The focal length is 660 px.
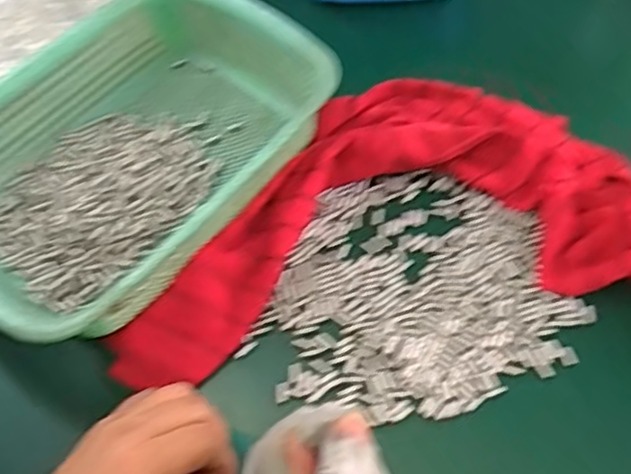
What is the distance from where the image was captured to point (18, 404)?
0.49 metres

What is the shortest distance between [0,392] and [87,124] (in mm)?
224

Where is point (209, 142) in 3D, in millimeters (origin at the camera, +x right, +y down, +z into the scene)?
(-88, -81, 577)

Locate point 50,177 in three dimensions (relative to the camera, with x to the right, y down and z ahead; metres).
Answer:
(-0.206, -0.049, 0.551)

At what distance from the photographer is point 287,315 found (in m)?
0.50

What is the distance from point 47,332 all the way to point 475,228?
30.8cm

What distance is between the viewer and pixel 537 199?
1.664ft

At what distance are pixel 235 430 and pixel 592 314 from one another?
0.865ft

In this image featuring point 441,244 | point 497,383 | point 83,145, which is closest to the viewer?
point 497,383

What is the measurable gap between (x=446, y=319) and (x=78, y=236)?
0.910ft

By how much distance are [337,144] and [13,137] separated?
255 millimetres

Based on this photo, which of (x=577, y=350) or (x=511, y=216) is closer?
(x=577, y=350)

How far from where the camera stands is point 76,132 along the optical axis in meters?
0.58

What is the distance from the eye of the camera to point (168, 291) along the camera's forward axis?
1.615ft

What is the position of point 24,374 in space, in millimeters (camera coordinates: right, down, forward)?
(-194, 91, 487)

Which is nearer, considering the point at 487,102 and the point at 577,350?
the point at 577,350

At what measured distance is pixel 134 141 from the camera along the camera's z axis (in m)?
0.58

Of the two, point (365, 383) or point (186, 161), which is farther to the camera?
point (186, 161)

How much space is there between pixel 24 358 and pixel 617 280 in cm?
42.1

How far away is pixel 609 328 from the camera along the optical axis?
46.9 centimetres

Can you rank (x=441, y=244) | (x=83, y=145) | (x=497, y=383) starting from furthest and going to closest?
(x=83, y=145)
(x=441, y=244)
(x=497, y=383)

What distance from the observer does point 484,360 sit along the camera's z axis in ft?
1.53

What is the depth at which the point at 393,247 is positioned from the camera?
51.9cm
